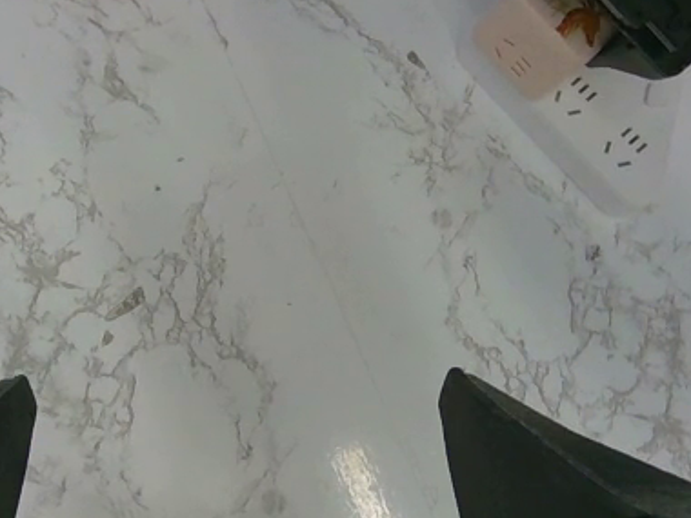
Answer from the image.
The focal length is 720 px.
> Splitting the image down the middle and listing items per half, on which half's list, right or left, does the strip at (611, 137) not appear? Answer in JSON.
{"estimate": "left"}
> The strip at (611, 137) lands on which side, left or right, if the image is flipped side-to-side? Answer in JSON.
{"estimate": "left"}
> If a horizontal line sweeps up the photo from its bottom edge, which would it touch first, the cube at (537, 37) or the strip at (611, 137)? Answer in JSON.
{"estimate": "the strip"}
